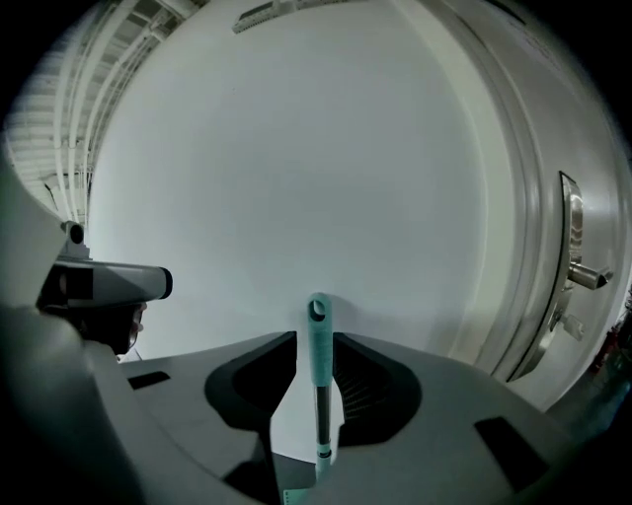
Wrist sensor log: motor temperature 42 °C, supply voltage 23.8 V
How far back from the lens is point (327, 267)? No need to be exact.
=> Approximately 128 millimetres
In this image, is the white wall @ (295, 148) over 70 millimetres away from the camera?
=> Yes
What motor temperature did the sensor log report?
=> The reported motor temperature was 42 °C.
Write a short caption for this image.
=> Gripper holding a teal-handled tool
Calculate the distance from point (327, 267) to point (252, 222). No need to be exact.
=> Approximately 84 millimetres
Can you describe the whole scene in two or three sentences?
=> A gripper at the bottom of a fisheye view holds a slim tool with a teal handle against a plain white, wall-like surface. On the right is a pale door with a metallic lever handle. Whitish beams or pipes can be seen overhead at the upper left.
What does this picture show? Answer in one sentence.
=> A wide-angle view from a gripper shows a teal-handled tool held between its jaws in front of a plain white surface, with a metal door handle off to the right.
